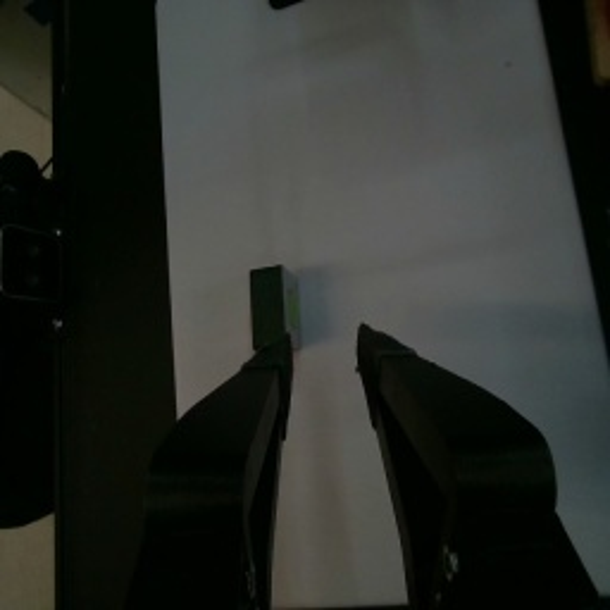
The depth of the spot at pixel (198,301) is 26.3 centimeters.
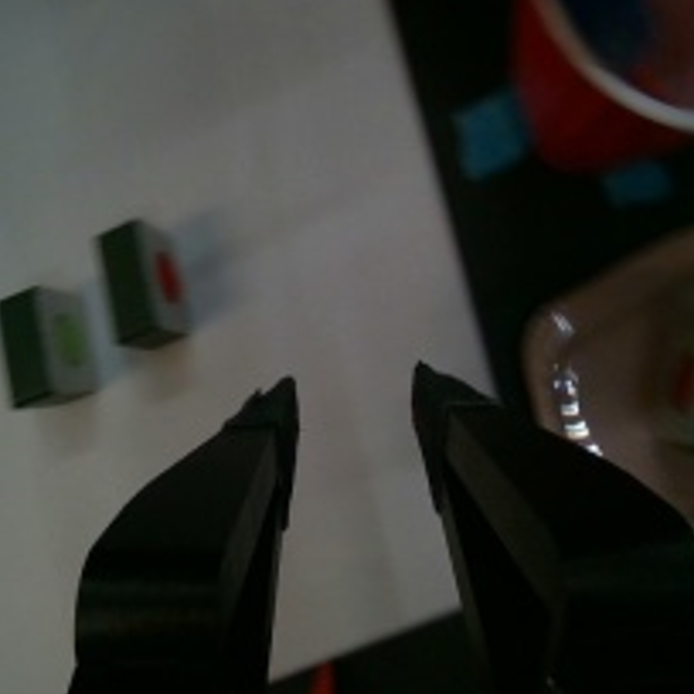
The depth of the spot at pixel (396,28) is 25.1 centimeters.
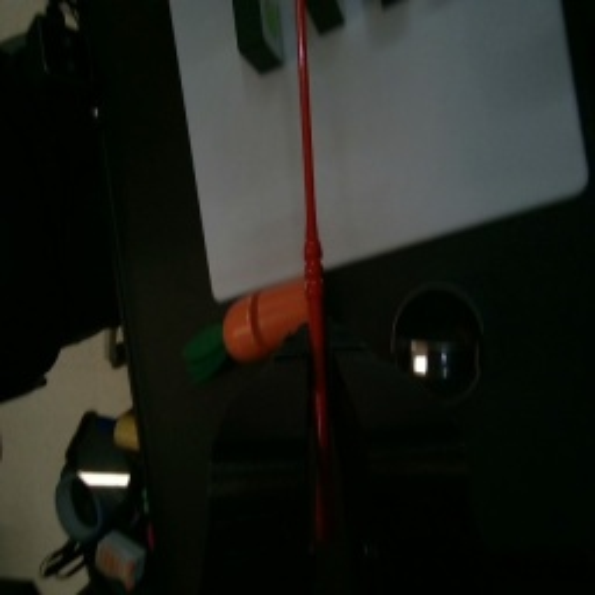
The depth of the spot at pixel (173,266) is 34.3 centimeters.
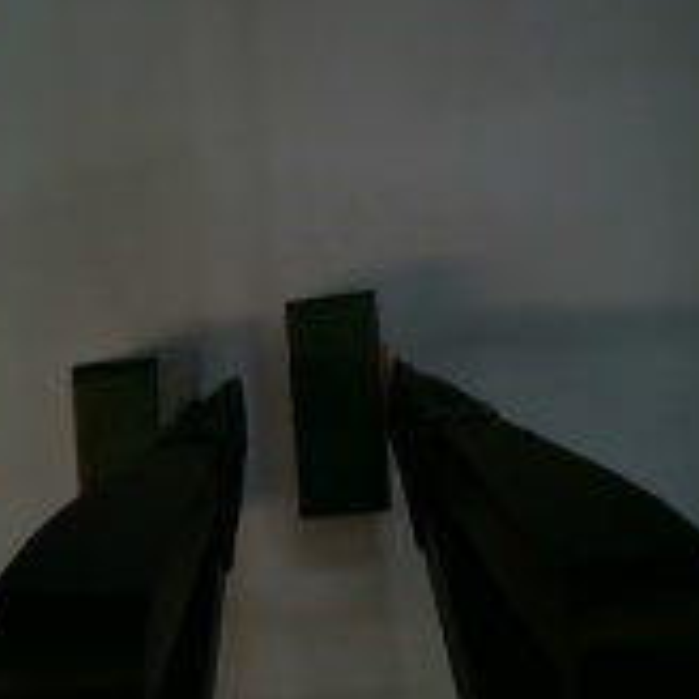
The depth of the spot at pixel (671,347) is 17.6 centimeters.
